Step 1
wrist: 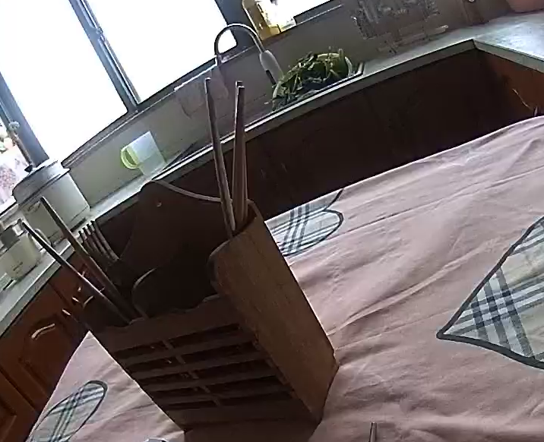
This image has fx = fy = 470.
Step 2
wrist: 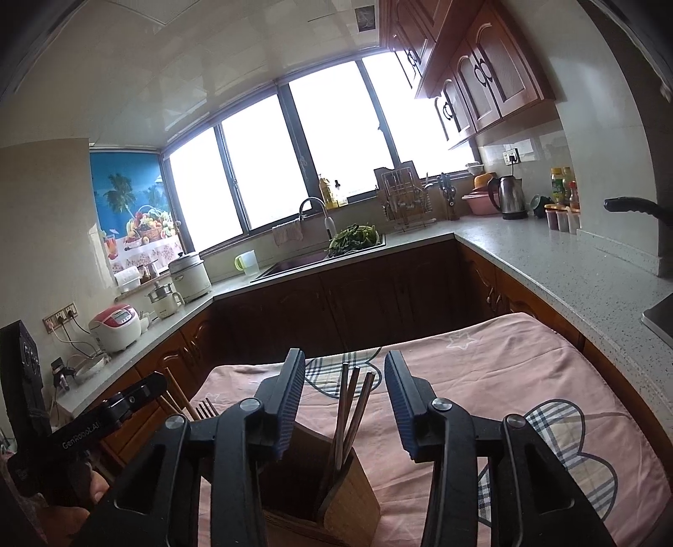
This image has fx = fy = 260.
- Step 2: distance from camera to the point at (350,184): 1.9 metres
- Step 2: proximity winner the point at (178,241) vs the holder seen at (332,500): the holder seen at (332,500)
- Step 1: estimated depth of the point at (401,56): 1.4 metres
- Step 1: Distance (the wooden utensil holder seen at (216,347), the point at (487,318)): 0.2 metres
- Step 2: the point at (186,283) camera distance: 1.5 metres
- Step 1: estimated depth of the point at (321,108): 1.4 metres
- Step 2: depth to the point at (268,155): 1.9 metres
